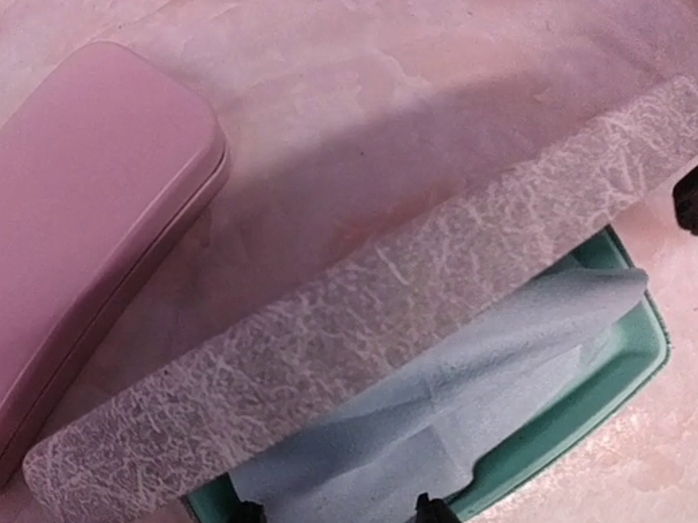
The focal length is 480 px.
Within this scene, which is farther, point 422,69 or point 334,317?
point 422,69

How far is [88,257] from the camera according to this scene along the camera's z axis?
0.378 feet

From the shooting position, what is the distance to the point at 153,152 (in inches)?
4.87

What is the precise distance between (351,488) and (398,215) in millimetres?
88

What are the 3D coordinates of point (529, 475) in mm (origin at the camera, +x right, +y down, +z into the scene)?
(56, 66, 130)

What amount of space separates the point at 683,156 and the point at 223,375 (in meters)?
0.094

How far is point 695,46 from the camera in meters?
0.194

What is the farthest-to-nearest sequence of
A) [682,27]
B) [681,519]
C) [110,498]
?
1. [682,27]
2. [681,519]
3. [110,498]

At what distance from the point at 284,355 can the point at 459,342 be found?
6.9 cm

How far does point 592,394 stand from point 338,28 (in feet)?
0.538

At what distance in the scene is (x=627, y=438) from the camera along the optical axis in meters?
0.147

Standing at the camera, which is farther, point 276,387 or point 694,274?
point 694,274

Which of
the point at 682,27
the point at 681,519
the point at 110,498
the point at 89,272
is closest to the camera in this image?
the point at 110,498

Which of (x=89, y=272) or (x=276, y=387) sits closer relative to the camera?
(x=276, y=387)

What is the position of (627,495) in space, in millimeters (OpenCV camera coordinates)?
(106, 86, 142)

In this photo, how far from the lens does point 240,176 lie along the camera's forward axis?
6.18 inches

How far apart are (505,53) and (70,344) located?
190 millimetres

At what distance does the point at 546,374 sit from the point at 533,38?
0.139 m

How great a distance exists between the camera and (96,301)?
120 millimetres

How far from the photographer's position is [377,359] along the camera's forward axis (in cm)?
6.6

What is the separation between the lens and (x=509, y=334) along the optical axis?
0.400ft

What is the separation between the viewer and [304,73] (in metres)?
0.168

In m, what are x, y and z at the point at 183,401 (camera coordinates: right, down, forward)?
(-0.023, 0.019, 0.061)
